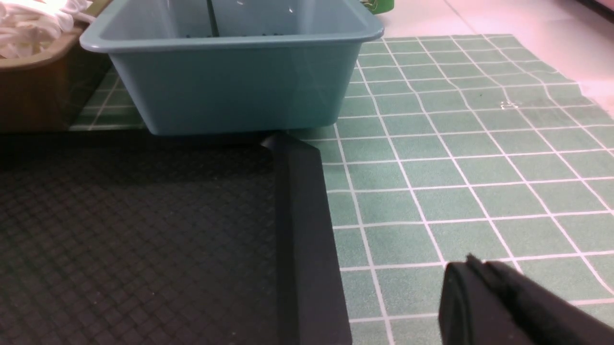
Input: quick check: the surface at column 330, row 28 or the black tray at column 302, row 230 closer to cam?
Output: The black tray at column 302, row 230.
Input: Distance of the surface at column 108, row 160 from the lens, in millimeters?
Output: 384 millimeters.
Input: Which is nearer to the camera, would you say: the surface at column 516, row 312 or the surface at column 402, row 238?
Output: The surface at column 516, row 312.
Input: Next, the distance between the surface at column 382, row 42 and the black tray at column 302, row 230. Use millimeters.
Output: 427 millimeters.
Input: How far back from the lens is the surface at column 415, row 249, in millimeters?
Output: 312 millimeters.
